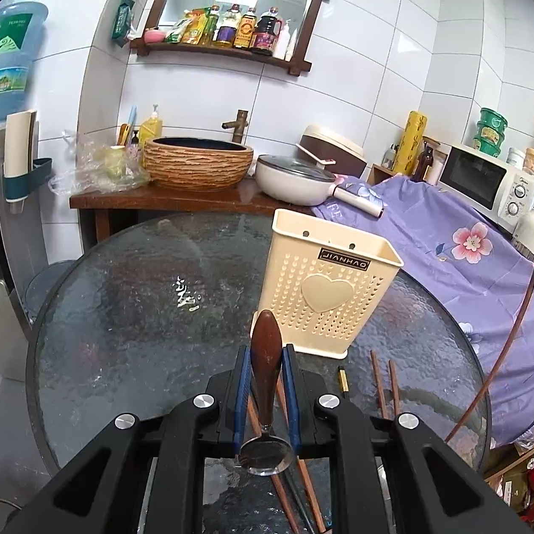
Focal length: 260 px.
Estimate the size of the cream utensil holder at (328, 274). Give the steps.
True span ≈ 16.8 cm
Edge pixels: (306, 353), (343, 225)
Span in the image = √((343 - 306)² + (353 - 225)²) = 133 px
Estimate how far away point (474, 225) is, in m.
0.69
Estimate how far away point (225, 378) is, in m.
0.09
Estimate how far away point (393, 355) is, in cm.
36.2
